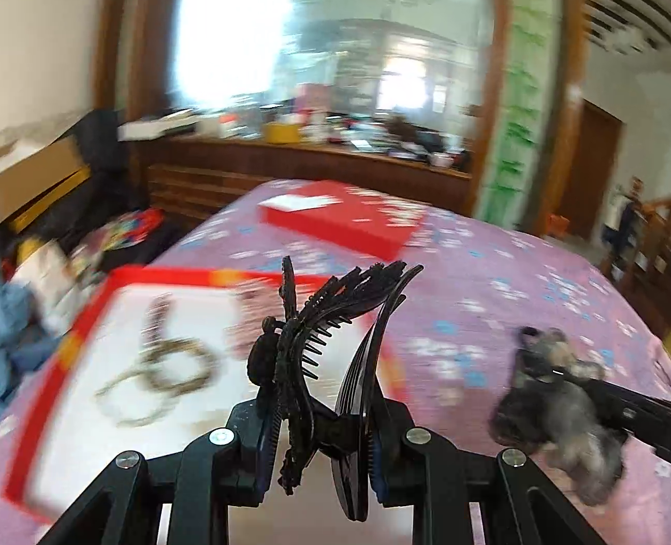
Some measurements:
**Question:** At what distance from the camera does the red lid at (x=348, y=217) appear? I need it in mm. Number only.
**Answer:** 499

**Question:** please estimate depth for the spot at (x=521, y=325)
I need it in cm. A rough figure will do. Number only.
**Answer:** 37

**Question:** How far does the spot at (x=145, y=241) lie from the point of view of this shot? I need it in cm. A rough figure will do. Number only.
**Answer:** 86

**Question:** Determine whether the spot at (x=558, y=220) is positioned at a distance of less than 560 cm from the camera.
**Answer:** yep

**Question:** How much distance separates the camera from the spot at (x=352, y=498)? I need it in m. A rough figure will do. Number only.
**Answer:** 0.08

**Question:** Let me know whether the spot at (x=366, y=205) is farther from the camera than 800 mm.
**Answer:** nope

